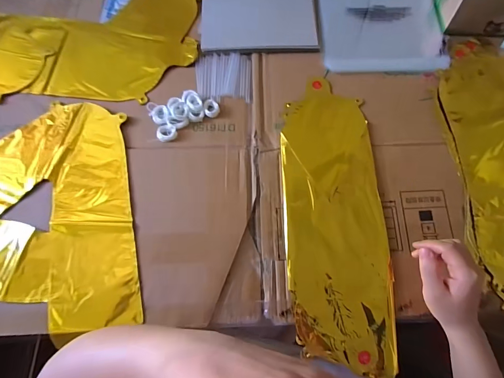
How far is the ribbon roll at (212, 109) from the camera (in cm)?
45.3
